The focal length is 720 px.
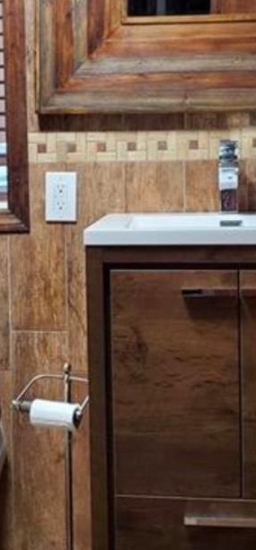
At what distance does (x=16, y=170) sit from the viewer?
6.02 ft

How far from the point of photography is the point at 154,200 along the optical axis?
1827 millimetres

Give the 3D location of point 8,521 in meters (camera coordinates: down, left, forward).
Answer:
(0.65, 0.32, 1.97)

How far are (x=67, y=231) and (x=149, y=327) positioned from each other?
1.58 feet

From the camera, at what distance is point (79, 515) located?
1.94m

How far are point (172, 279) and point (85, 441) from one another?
0.66 meters

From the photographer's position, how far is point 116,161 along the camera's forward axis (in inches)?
71.3

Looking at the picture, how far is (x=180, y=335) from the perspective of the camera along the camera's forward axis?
4.82ft

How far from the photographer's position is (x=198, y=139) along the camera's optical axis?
1.80m

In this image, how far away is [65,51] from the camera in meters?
1.75

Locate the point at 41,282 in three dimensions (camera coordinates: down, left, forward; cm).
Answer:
(2, 22, 187)

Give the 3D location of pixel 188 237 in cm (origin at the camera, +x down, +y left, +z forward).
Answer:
(-7, -12, 142)

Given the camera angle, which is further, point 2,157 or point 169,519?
point 2,157

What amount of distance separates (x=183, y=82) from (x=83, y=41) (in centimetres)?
27

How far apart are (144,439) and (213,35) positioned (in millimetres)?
963

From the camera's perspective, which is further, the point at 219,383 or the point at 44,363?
the point at 44,363

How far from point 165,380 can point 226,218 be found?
1.50 feet

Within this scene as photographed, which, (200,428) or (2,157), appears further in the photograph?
(2,157)

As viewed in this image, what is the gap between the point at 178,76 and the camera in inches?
68.9

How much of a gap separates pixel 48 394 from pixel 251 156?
31.7 inches

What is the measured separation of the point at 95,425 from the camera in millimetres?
1498
